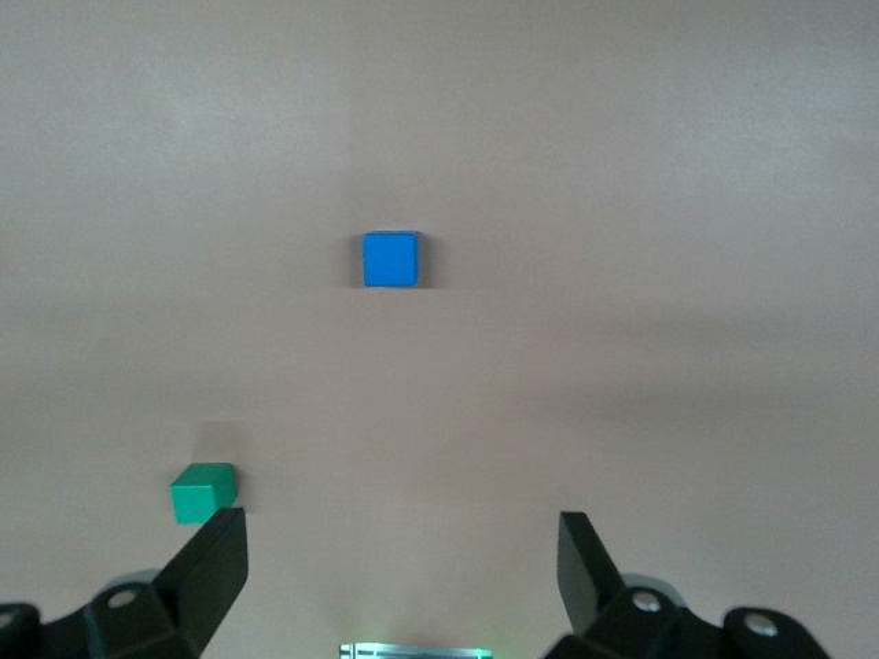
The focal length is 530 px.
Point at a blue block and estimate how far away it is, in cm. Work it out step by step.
Location: (389, 250)
Opposite edges: (363, 259), (418, 259)
Apparent span = 418 - 363 = 55 px
Actual span ≈ 5.2 cm
Distance = focal length × actual span / apparent span = 530 × 5.2 / 55 = 50.1 cm
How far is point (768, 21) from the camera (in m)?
0.488
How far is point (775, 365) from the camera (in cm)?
57.1
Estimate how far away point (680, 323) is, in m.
0.562
